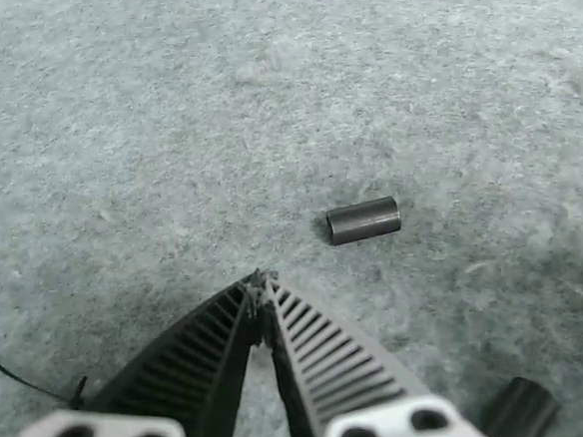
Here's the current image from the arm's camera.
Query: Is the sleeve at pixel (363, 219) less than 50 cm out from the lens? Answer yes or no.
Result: Yes.
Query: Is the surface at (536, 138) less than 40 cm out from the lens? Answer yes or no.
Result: Yes.
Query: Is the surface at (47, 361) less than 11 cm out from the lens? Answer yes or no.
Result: No.
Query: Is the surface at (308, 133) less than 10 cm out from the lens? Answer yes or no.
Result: No.
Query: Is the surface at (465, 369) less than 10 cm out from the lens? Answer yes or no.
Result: No.
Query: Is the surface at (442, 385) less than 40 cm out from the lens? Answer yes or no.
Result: Yes.
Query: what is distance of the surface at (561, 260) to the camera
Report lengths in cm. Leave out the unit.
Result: 20.8
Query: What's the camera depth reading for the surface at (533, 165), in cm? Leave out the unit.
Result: 24.0
